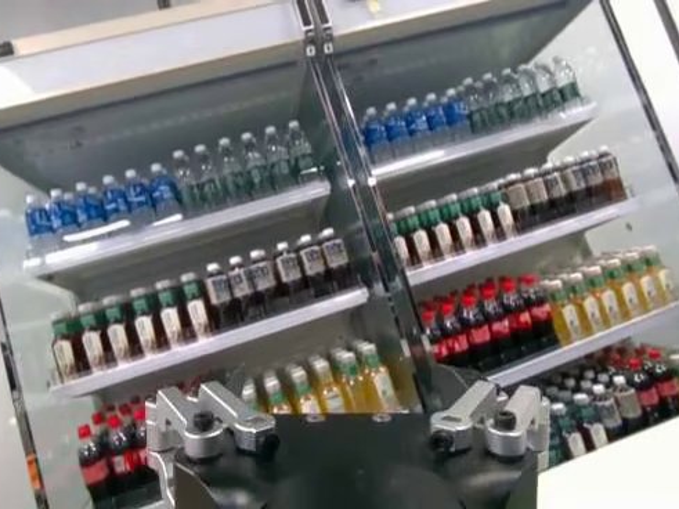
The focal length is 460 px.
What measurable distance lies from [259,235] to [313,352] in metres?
0.43

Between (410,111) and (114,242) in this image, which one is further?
(410,111)

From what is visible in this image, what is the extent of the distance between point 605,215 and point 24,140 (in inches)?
69.21

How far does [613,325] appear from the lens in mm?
1449

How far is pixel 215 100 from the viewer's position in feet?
4.45

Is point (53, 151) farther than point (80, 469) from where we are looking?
Yes

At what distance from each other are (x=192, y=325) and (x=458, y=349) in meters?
0.76

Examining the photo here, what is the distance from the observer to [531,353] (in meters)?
1.40

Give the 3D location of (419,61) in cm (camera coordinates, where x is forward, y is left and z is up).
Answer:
(155.6, -26.6, 64.6)

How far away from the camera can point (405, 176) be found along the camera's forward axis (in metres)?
1.48

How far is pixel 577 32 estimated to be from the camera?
1592 mm

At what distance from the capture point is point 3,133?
1.14 meters

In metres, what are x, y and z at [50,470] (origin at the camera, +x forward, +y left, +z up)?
(1.046, 0.701, -0.524)

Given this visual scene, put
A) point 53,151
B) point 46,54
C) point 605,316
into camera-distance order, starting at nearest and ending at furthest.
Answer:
1. point 46,54
2. point 53,151
3. point 605,316

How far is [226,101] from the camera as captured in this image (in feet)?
4.53

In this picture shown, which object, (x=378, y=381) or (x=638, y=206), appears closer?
(x=378, y=381)

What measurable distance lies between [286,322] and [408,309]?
1.092ft

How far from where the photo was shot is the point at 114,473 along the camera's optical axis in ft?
3.69

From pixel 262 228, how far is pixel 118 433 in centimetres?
73.5

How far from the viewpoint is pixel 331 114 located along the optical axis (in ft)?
4.25

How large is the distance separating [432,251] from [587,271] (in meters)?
0.50

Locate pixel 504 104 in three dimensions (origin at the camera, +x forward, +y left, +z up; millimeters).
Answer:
(1553, -543, 497)

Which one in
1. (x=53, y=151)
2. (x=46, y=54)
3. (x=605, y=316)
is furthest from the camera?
(x=605, y=316)
